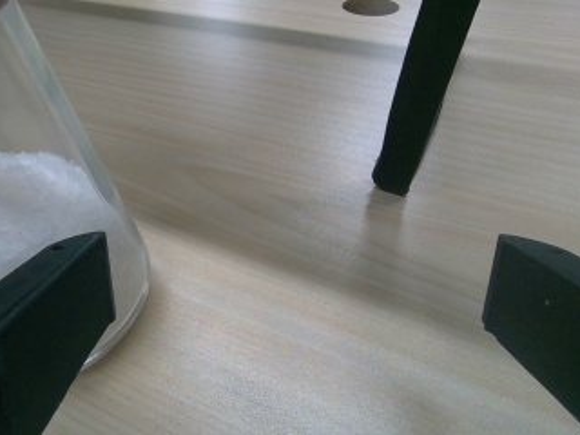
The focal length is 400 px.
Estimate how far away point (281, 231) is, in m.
0.160
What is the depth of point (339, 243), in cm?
15.4
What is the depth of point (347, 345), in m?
0.126
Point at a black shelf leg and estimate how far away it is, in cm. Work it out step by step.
Location: (419, 89)
Edge pixels: (397, 83), (443, 99)
Size in the image = sqrt((443 - 397)^2 + (99 - 83)^2) = 49 px
Actual size ≈ 1.6 cm
Depth = focal length * actual size / size in the image = 400 * 1.6 / 49 = 13.1 cm
